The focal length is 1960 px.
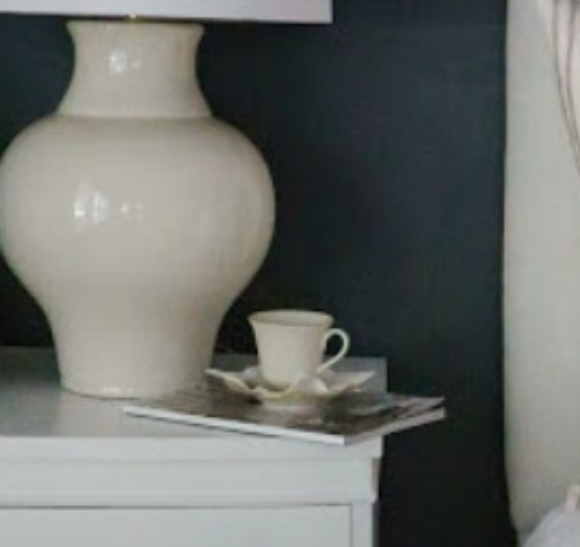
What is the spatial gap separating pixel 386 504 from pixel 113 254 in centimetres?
55

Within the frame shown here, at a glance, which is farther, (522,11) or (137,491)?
(522,11)

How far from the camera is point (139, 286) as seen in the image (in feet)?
6.36

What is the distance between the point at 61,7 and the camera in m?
1.81

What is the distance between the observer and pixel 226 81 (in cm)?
227

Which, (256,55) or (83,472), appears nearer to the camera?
(83,472)

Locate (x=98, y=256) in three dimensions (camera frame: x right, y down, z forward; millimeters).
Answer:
(-186, -17, 1926)

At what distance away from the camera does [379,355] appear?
7.50ft

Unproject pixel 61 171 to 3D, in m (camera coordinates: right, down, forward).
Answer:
(-0.22, -0.10, 1.93)

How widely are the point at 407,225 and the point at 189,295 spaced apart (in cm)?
40

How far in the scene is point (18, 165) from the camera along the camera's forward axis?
197 cm

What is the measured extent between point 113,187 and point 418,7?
1.70 ft

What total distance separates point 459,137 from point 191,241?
1.50 ft

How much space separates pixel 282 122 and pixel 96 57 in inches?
13.6

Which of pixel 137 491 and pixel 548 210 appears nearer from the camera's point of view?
pixel 137 491

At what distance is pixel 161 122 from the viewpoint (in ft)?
6.47

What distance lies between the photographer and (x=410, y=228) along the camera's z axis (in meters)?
2.27

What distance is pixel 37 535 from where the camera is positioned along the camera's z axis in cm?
179

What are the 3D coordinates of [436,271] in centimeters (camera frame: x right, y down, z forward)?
(17, 0, 227)

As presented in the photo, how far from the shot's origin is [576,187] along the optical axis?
6.97ft

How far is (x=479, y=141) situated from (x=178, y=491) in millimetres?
664
